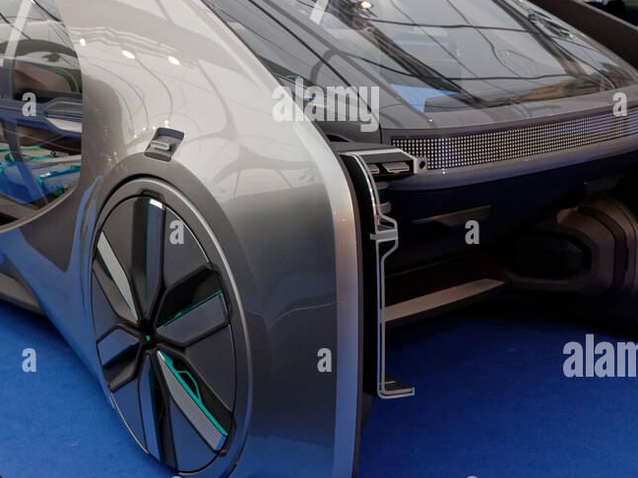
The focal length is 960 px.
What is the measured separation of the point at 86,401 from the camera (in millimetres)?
2400

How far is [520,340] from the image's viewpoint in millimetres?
2766

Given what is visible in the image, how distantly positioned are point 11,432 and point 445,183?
46.2 inches

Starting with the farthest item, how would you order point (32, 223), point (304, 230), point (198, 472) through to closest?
1. point (32, 223)
2. point (198, 472)
3. point (304, 230)

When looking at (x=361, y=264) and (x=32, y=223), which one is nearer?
(x=361, y=264)

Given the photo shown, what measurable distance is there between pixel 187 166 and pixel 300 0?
0.56 meters

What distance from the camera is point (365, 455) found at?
2.16 m

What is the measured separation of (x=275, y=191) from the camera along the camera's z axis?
167cm

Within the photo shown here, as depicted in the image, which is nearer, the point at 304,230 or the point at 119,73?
the point at 304,230

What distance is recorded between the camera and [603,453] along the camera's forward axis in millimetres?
2129

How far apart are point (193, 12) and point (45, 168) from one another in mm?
721

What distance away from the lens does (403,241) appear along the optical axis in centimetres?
220

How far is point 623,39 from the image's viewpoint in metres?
2.59

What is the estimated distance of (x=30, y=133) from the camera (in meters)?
2.50

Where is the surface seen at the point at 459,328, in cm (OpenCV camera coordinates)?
(42, 26, 289)

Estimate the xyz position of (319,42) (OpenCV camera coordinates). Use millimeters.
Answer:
(1, -412, 1988)

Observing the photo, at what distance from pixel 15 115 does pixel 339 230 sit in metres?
1.30

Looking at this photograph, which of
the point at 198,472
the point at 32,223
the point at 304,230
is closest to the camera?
the point at 304,230

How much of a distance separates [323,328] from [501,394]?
94 cm

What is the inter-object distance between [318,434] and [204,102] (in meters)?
0.65

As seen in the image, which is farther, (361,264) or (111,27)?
(111,27)

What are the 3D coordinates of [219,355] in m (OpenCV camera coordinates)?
(-0.18, 0.21, 1.80)

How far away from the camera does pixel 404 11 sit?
229 centimetres
